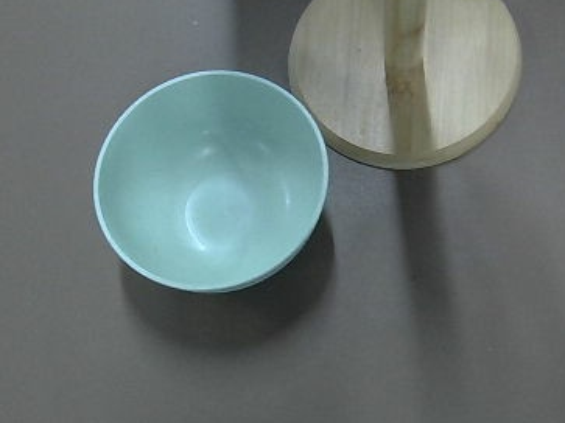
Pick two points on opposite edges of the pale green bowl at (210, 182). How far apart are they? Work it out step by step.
Physical size: about 13.4 cm
Edges: (94, 181), (327, 181)
Size in pixels = 327 - 94 = 233 px
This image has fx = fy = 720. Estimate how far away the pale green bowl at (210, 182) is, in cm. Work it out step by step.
Depth = focal length * physical size / size in pixels = 720 * 13.4 / 233 = 41.4 cm
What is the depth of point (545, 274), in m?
0.434
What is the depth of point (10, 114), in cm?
49.0
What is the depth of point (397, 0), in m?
0.394
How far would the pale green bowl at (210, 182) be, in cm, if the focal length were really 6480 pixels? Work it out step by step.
Depth = focal length * physical size / size in pixels = 6480 * 13.4 / 233 = 372.7 cm
